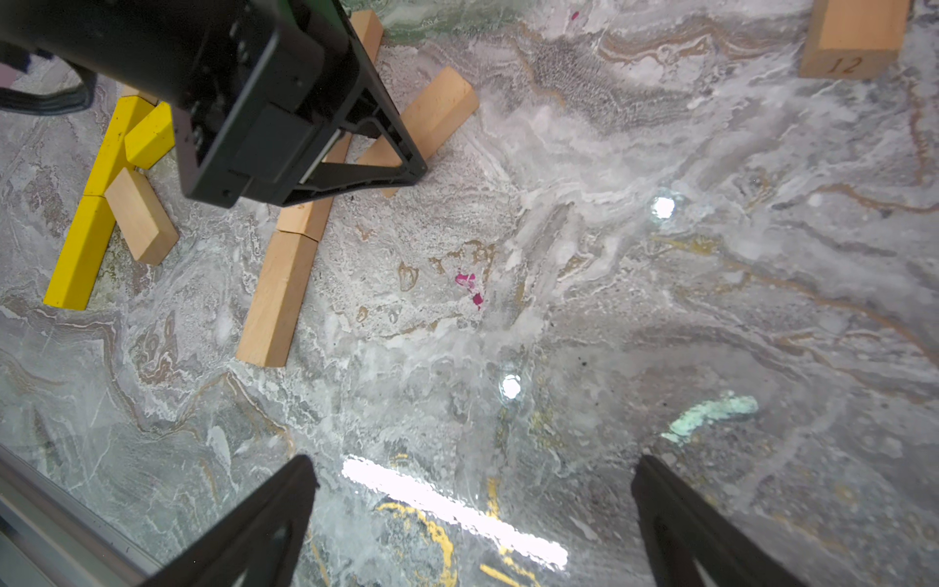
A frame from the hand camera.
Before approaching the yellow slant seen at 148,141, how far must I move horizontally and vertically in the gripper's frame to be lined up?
27.1 cm to the left, 6.7 cm up

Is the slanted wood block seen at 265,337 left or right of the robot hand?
Left

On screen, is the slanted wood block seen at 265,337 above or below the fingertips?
Above

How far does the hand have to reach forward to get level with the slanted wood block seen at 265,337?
9.6 cm

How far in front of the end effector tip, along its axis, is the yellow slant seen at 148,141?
23.2 cm

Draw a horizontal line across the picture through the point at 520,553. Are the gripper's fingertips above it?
Yes

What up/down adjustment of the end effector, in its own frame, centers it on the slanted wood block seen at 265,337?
2.2 cm down

